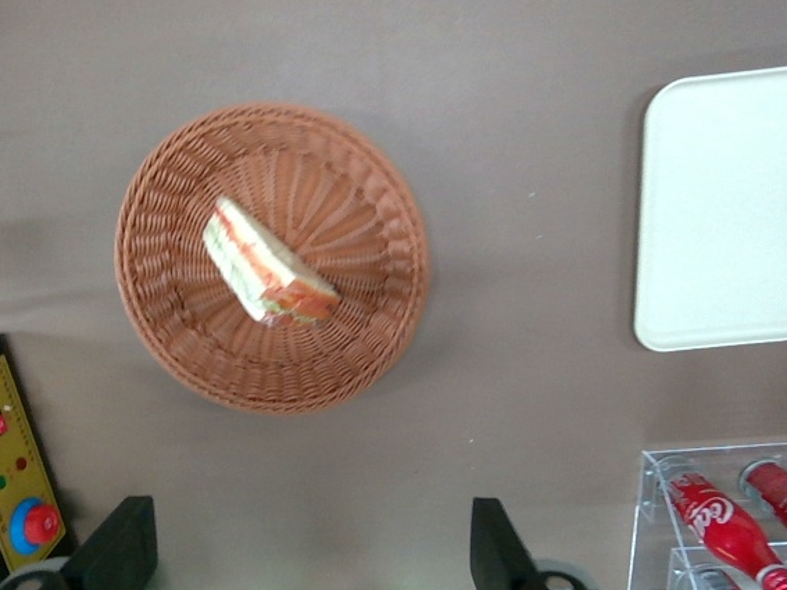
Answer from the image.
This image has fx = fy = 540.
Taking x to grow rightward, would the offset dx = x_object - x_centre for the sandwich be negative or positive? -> Negative
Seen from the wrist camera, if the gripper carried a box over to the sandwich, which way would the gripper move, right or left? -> Left
